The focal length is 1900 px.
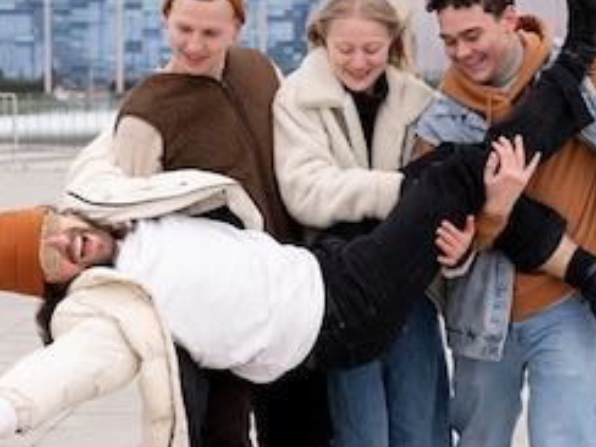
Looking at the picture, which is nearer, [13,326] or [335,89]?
[335,89]

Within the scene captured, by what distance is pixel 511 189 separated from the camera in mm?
4030

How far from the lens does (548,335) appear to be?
429 cm

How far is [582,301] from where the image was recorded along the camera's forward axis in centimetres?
431

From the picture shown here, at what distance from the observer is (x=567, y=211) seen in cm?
435

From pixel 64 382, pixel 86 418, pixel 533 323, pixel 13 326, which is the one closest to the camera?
pixel 64 382

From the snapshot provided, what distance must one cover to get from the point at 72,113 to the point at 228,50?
28560mm

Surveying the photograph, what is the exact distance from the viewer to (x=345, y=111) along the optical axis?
418 centimetres

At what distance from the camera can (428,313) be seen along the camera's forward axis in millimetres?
4404

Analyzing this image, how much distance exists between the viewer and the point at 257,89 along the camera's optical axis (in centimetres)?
426

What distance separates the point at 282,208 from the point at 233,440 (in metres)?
0.55

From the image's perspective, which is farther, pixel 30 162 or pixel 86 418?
pixel 30 162

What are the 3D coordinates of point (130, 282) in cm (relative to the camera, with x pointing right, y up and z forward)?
(-33, -12, 379)

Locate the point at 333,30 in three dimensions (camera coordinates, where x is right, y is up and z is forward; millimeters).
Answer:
(77, 418, 4130)

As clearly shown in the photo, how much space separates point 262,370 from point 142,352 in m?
0.32

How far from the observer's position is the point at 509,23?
13.7 feet

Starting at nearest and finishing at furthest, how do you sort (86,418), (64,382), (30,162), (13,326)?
(64,382) → (86,418) → (13,326) → (30,162)

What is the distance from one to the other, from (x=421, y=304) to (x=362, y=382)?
0.23 m

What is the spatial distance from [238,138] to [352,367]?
56 centimetres

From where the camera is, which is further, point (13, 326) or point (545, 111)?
point (13, 326)

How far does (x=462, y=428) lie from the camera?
14.7ft

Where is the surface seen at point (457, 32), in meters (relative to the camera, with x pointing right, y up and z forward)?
(0.35, 0.41, 4.13)

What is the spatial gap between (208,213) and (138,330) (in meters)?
0.40
